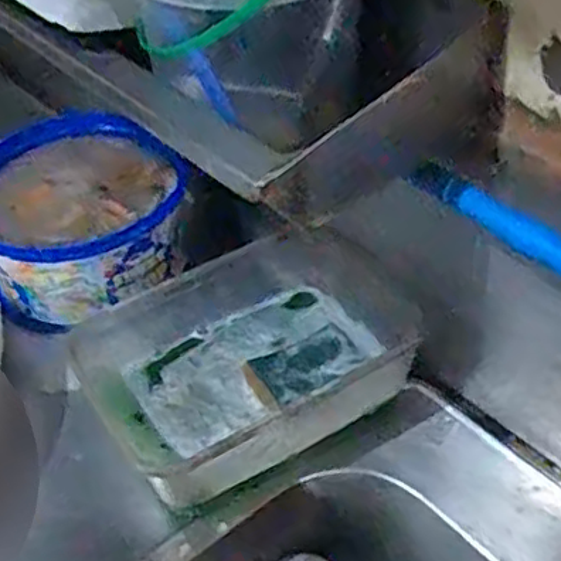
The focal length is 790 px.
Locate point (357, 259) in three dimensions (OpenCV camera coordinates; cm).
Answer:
(7.0, -1.8, 74.1)

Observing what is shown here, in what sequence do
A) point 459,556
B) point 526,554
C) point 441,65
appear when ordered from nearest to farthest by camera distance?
point 441,65
point 526,554
point 459,556

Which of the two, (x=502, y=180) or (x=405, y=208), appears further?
(x=405, y=208)

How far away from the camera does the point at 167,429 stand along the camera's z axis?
25.41 inches

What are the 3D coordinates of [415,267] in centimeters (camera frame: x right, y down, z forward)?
(12.3, -1.1, 73.9)

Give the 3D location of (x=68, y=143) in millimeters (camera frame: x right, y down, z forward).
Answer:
(-218, -139, 823)

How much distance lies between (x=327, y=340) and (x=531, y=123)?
0.256m

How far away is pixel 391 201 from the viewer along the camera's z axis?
708 millimetres

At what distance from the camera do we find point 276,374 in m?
0.676

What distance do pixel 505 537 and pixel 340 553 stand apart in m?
0.148

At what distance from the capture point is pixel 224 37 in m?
0.501

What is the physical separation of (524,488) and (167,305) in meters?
0.337

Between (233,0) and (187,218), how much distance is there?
0.309 m

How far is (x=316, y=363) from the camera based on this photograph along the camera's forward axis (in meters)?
0.680

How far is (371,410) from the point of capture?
0.657 meters

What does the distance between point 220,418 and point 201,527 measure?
9.4 centimetres

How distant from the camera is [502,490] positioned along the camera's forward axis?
25.06 inches

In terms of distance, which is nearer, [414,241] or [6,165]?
[414,241]

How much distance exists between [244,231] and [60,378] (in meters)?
0.225

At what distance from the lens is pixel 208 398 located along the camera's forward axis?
0.671 m

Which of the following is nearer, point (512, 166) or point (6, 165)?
point (512, 166)

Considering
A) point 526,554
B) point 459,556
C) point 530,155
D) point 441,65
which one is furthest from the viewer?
point 459,556

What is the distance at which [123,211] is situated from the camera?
2.543 feet
